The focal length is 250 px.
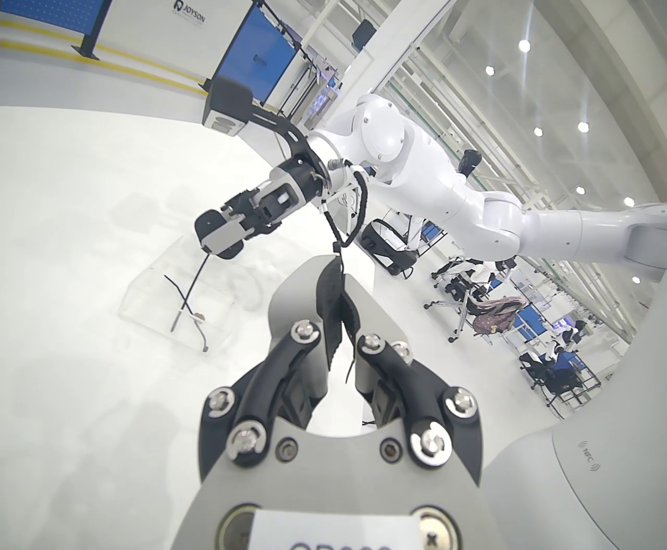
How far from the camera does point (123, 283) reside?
233mm

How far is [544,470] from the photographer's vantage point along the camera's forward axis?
0.298 meters

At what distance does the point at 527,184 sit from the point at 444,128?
193.0cm

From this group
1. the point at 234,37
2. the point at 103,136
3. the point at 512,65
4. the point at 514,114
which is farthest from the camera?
the point at 514,114

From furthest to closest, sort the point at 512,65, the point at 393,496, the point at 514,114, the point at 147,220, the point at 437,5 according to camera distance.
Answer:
the point at 514,114 → the point at 512,65 → the point at 437,5 → the point at 147,220 → the point at 393,496

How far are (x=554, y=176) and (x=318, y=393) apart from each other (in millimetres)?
6235

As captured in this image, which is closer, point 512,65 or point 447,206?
point 447,206

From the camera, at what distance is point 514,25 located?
3366 mm

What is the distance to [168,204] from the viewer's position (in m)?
0.347

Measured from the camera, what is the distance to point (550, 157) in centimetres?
425.2

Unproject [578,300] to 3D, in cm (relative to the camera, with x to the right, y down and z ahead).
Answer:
(436.1, 46.5, 429.3)

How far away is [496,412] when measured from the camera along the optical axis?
7.830 feet

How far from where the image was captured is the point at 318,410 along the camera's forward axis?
288 millimetres

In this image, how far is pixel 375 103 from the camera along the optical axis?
287mm

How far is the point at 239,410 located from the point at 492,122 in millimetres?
5772

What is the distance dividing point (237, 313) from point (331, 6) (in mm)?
5651

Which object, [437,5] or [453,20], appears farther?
[453,20]

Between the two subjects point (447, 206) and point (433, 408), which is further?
point (447, 206)

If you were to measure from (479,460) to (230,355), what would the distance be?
0.252 m

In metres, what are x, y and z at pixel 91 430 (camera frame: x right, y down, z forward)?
(-0.164, 0.103, 0.151)

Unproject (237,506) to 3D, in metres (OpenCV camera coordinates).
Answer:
(-0.021, 0.048, 0.049)

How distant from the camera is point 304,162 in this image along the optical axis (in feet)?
0.953

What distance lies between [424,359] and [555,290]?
3.768 meters
